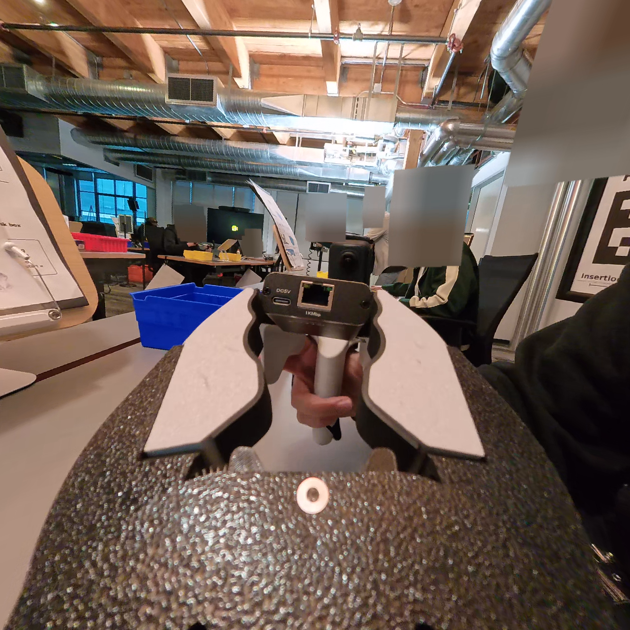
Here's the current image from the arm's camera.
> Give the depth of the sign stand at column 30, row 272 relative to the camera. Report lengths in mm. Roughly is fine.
310 millimeters
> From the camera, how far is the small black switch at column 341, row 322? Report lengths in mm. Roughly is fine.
127 millimeters
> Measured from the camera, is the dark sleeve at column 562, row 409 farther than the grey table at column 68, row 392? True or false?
false
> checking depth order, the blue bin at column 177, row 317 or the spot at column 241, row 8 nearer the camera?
the blue bin at column 177, row 317
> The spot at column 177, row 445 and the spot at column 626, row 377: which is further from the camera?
the spot at column 626, row 377
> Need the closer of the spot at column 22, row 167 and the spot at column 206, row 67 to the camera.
the spot at column 22, row 167
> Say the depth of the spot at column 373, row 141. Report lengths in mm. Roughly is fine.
4151 millimeters
